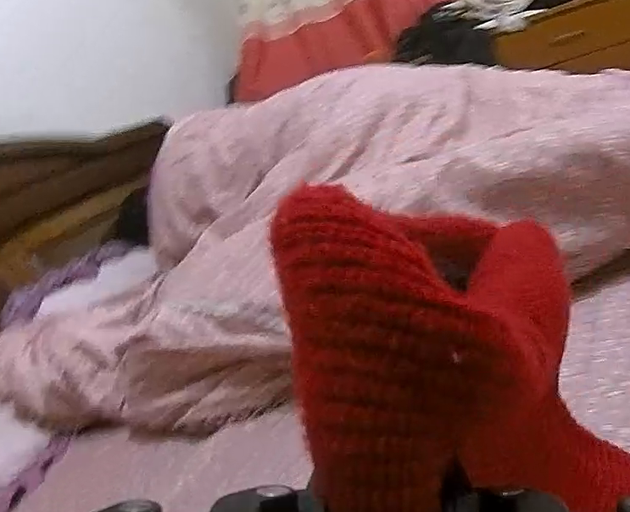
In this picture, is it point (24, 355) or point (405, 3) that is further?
point (405, 3)

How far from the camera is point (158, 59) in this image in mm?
2400

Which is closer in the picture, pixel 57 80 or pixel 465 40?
pixel 57 80

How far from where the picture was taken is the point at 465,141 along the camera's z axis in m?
1.111

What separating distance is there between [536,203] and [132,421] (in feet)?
1.907

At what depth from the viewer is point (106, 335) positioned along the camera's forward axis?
3.137 feet

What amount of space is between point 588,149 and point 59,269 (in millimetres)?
1361

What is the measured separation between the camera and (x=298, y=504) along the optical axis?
0.098 meters

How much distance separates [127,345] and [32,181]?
1.108m

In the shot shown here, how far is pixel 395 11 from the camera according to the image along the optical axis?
2.507 metres

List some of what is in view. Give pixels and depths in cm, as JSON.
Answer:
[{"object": "red knitted garment", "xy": [398, 365], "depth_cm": 9.9}]

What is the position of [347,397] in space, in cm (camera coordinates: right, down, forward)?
(0.5, 2.3, 10.0)

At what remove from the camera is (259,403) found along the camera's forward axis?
699 millimetres

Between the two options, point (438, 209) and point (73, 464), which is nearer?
point (438, 209)

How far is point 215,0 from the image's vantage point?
2.865 meters

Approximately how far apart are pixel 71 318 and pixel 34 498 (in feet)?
1.247

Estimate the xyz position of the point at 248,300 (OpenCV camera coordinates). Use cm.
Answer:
(-7.7, 5.1, 73.3)

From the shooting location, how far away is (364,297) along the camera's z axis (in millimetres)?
100
